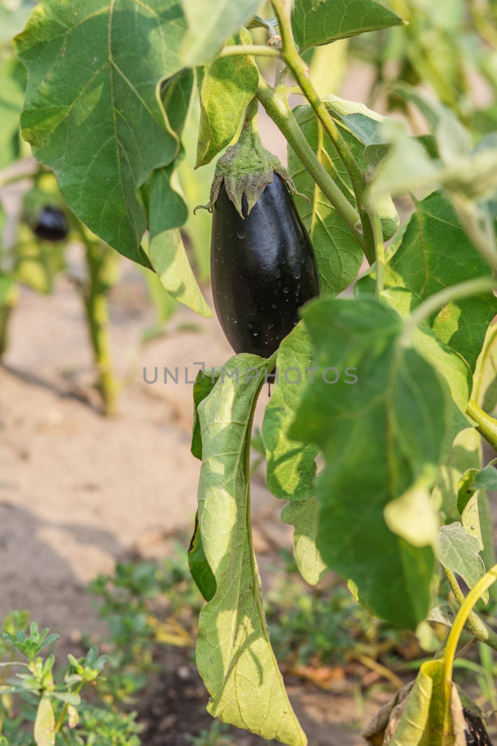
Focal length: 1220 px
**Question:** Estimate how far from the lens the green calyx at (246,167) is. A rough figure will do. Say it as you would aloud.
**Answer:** Eighty-six centimetres.

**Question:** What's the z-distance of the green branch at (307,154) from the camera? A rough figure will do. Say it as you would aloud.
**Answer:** Eighty centimetres.

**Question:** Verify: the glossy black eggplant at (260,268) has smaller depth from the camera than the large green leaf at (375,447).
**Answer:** No.

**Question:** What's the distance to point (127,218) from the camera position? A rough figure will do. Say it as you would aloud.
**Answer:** Eighty centimetres.

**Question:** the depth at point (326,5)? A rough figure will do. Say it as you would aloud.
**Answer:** Eighty-one centimetres.

